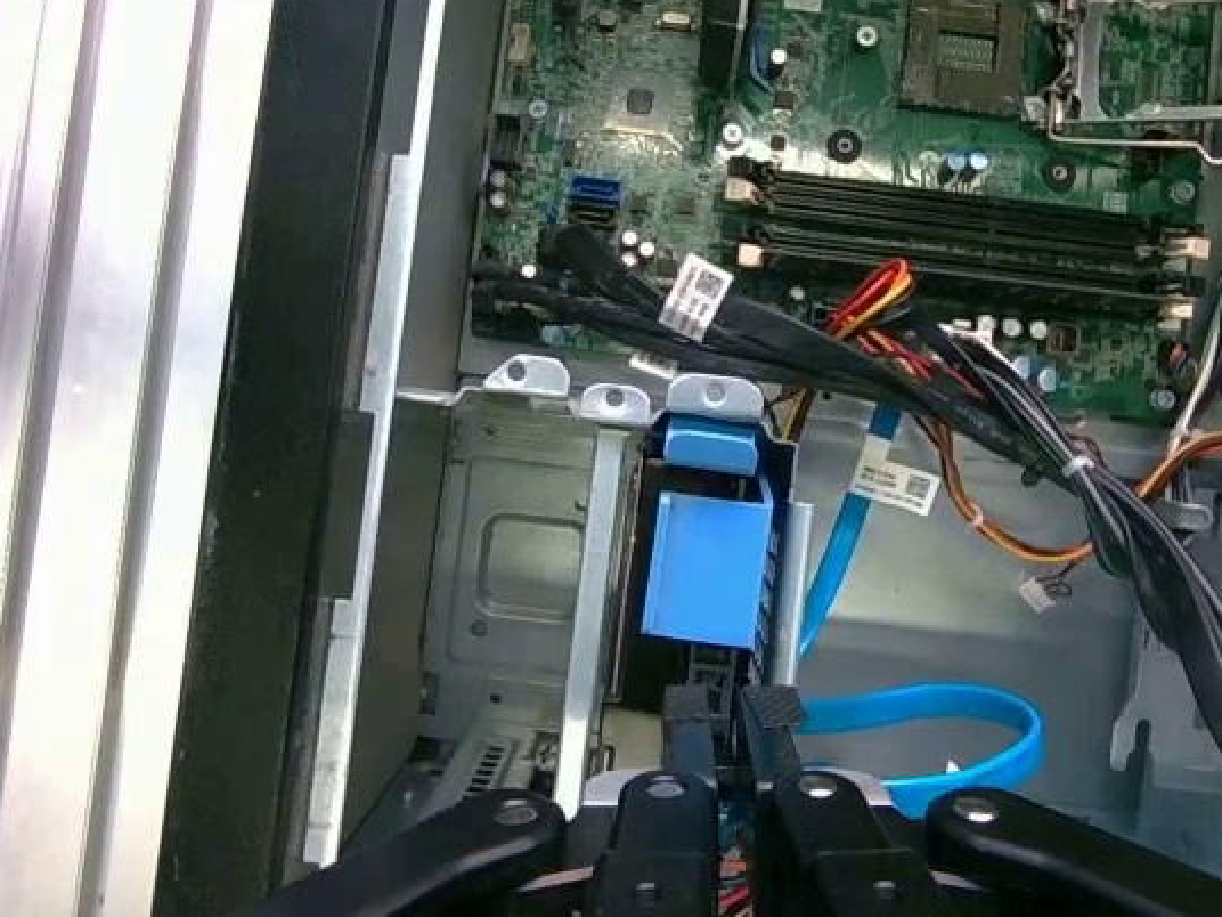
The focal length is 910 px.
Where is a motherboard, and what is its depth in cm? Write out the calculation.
Position in the image: (947, 94)
Opposite edges: (507, 30), (1196, 124)
Apparent span = √((1196 - 507)² + (124 - 30)²) = 695 px
Real span ≈ 23.4 cm
Depth = focal length · real span / apparent span = 910 · 23.4 / 695 = 30.6 cm
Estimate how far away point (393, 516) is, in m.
0.249
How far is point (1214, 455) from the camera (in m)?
0.283
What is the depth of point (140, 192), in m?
0.325
